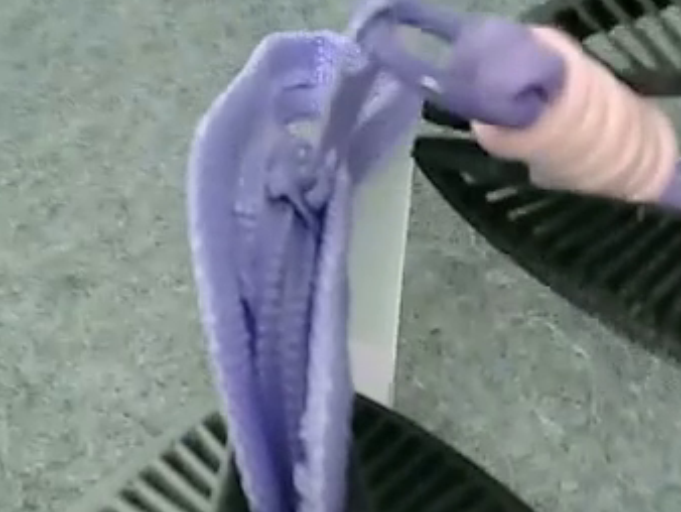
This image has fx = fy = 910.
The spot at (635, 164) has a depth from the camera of 12 centimeters.
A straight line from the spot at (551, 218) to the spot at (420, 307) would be 23 centimeters long.
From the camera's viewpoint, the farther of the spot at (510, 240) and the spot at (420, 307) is the spot at (420, 307).
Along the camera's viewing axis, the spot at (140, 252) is 38 centimeters out.
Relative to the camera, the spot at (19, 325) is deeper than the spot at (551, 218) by 23 centimeters.
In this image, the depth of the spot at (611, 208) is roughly 12 centimeters.
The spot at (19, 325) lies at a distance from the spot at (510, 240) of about 27 centimeters.
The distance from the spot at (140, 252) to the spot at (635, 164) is 28 centimeters.
